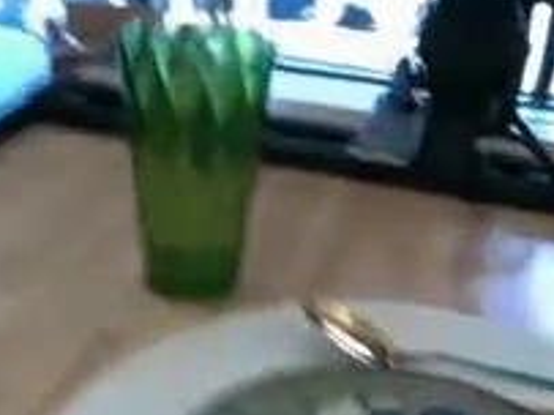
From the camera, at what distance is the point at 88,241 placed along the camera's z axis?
0.619m

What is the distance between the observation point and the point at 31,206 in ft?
2.177

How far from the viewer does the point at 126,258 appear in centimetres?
60.2

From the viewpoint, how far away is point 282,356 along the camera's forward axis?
500mm

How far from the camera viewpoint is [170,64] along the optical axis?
511 mm

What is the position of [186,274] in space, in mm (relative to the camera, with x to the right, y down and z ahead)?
(-55, 43, 550)

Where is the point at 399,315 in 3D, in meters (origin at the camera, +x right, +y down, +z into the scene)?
(0.076, 0.068, 0.542)

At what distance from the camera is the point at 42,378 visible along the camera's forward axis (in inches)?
18.60

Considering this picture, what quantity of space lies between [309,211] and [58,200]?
0.618ft

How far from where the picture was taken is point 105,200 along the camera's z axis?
2.235ft

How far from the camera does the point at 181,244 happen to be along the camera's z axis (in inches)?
21.27

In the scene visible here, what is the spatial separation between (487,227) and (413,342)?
194 mm

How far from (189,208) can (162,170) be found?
2.7 cm

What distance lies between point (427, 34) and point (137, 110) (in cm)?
27.6

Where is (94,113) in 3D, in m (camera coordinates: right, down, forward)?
(-0.164, -0.083, 0.826)

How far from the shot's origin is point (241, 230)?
556mm
